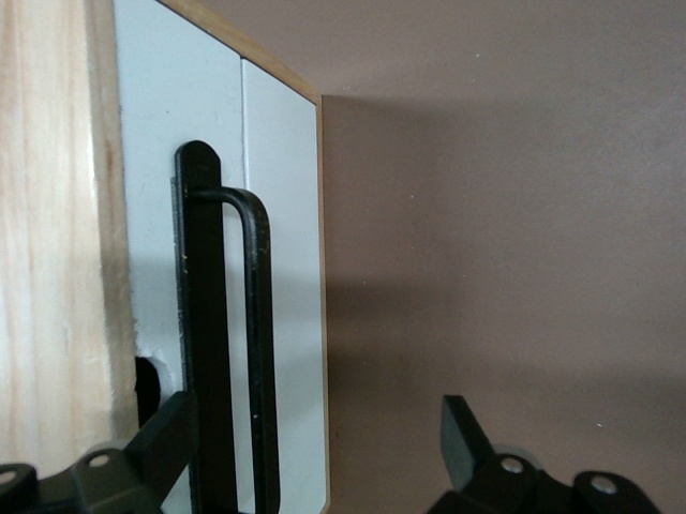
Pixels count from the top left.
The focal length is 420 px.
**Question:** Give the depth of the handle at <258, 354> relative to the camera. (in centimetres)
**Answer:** Approximately 18 centimetres.

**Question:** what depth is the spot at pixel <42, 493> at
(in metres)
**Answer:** Approximately 0.10 metres.

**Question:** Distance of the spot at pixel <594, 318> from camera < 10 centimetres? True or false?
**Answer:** False.

